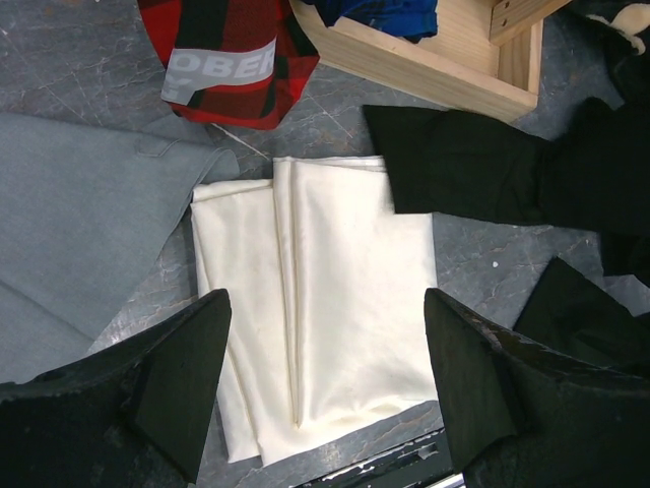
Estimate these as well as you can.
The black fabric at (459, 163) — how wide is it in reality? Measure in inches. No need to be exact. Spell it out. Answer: four inches
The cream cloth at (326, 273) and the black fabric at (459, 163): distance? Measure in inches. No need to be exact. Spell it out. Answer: seven inches
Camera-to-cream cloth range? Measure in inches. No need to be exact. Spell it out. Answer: fourteen inches
